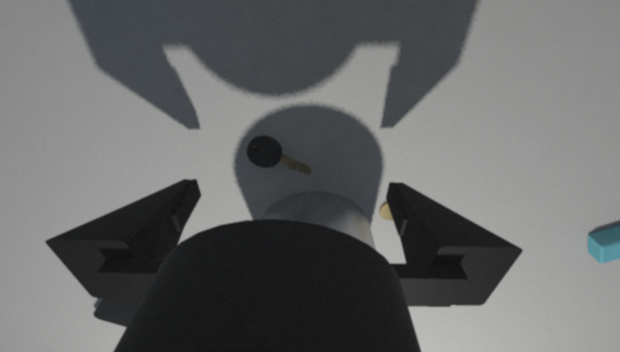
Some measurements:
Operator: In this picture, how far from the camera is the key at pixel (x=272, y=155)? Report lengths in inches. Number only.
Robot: 6.5
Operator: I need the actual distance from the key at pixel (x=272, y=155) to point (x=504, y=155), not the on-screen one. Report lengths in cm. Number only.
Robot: 15.1
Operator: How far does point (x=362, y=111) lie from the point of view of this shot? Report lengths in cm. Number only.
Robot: 15.2
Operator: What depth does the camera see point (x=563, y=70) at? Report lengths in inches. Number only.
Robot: 5.5
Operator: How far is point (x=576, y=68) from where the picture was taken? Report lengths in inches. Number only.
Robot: 5.4
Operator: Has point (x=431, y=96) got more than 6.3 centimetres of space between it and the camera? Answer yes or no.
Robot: Yes
